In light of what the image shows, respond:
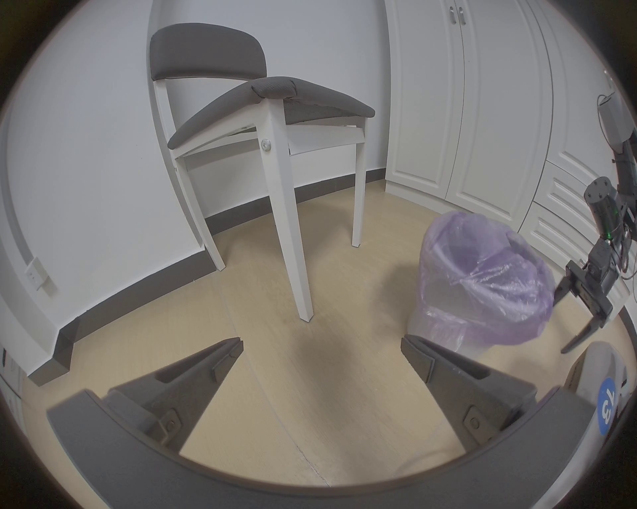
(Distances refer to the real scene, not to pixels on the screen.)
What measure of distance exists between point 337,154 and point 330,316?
0.931m

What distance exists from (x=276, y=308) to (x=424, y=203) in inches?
36.85

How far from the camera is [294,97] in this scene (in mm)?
139

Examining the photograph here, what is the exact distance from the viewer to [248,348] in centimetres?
34.7

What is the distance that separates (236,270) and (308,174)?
0.661m

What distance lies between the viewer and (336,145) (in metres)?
0.277

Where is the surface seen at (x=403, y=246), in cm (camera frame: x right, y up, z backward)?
(32.2, 3.5, -60.1)

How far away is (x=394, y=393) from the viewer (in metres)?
0.257

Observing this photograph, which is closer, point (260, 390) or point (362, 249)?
point (260, 390)

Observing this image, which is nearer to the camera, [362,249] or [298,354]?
[298,354]

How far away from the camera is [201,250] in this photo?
49.0 cm

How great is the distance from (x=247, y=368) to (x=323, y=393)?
16.8cm

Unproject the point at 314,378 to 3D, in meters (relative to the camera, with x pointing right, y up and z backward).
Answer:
(-0.005, -0.242, -0.296)

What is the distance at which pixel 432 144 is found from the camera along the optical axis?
654 millimetres

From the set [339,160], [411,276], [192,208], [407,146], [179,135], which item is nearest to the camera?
[179,135]

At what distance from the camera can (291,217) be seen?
23.4cm

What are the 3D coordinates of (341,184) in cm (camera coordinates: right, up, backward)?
(16.1, 46.9, -107.6)

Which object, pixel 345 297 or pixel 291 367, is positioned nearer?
pixel 291 367

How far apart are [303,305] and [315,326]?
0.253 feet

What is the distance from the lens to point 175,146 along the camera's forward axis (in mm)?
256

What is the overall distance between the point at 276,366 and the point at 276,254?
0.377 m

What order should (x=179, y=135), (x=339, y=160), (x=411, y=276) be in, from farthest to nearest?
(x=339, y=160) > (x=411, y=276) > (x=179, y=135)

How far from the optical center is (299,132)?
0.192 meters
